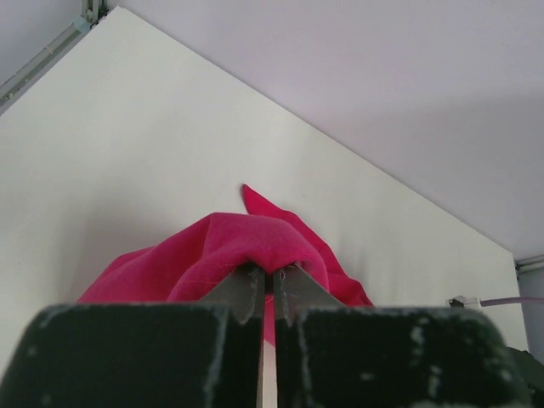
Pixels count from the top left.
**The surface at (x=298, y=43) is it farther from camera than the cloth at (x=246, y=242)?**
Yes.

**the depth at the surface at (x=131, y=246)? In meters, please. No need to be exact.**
~0.43 m.

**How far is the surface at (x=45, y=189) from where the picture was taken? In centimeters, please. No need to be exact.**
~42 cm.

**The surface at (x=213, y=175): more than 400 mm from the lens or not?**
Yes.

